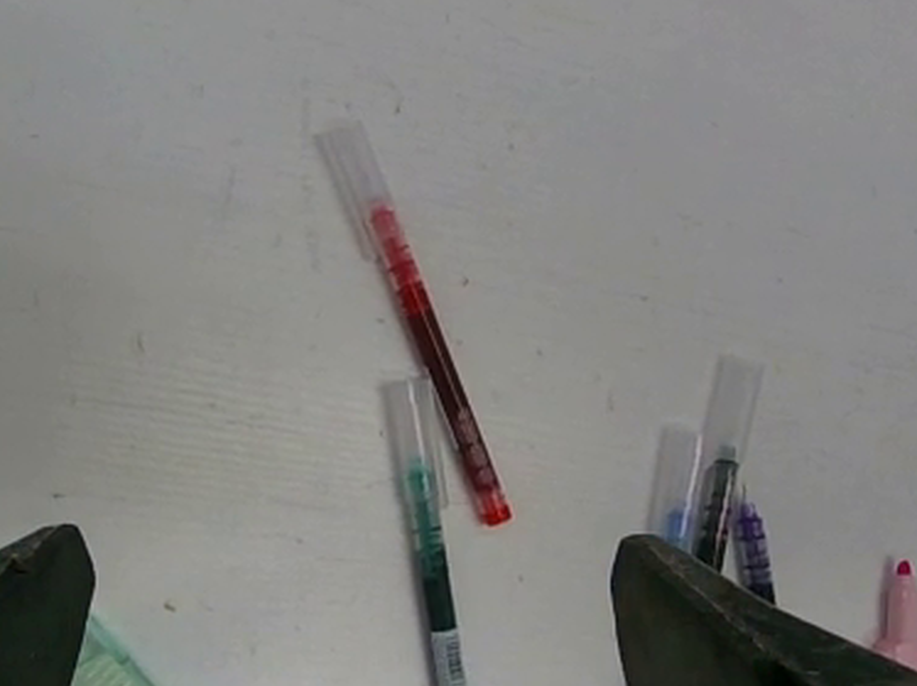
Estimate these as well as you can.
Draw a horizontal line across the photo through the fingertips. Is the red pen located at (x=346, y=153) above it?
Yes.
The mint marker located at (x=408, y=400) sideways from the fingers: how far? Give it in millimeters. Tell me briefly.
Best guess: 13 mm right.
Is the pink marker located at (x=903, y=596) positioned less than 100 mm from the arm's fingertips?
No
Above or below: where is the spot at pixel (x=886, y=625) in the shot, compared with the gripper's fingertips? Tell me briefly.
In the shot, the spot at pixel (x=886, y=625) is below the gripper's fingertips.
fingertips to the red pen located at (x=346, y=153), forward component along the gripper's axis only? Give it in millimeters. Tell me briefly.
Looks like 196 mm.
